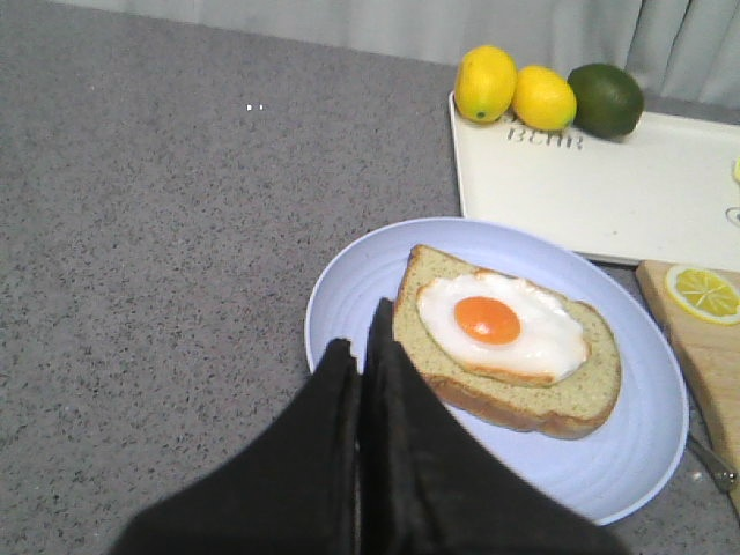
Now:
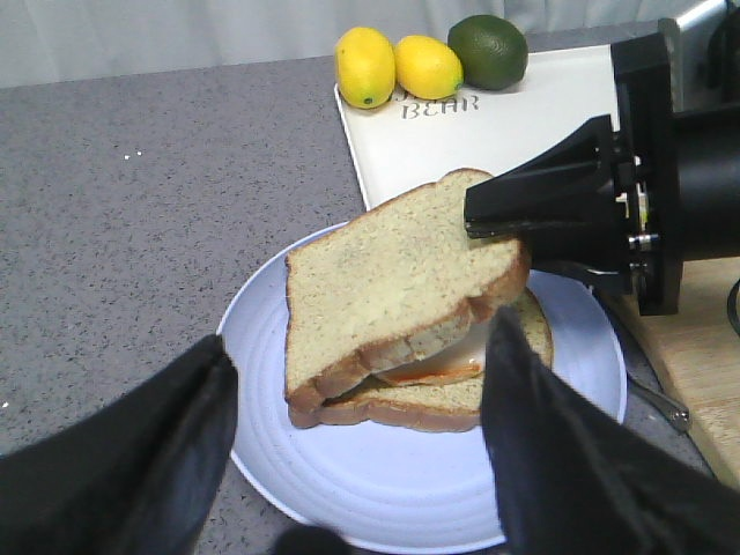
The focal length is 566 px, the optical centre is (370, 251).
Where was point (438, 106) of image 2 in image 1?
[544, 137]
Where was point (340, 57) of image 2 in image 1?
[466, 68]
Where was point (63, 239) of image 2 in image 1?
[183, 164]
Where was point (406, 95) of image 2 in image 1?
[515, 118]
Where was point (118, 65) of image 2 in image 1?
[255, 23]
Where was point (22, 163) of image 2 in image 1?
[155, 87]
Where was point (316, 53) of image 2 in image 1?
[435, 59]
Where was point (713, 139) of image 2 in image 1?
out of view
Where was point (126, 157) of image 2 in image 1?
[249, 108]
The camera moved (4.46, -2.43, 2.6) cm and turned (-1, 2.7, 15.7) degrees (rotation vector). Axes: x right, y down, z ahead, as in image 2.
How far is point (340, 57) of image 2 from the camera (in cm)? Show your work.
Same point in image 1: (466, 68)
Lens distortion: small
Without the rotation = (466, 68) rotated by (1, -2.7, -15.7) degrees = (385, 42)
Disparity in x = 385 - 340 = 45 px
Pixels from centre = 385 - 370 = 15 px
Depth = (focal length × move right - pixels from centre × move ahead) / disparity = (566 × 4.46 - 15 × 2.6) / 45 = (2524.36 - 39) / 45 = 2485.36 / 45 = 55.2 cm
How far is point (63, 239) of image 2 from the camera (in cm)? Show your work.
Same point in image 1: (183, 164)
Lens distortion: small
Without the rotation = (183, 164) rotated by (1, -2.7, -15.7) degrees = (134, 211)
Disparity in x = 134 - 63 = 71 px
Pixels from centre = 134 - 370 = -236 px
Depth = (focal length × move right - pixels from centre × move ahead) / disparity = (566 × 4.46 - (-236) × 2.6) / 71 = (2524.36 - (-613.6)) / 71 = 3137.96 / 71 = 44.2 cm
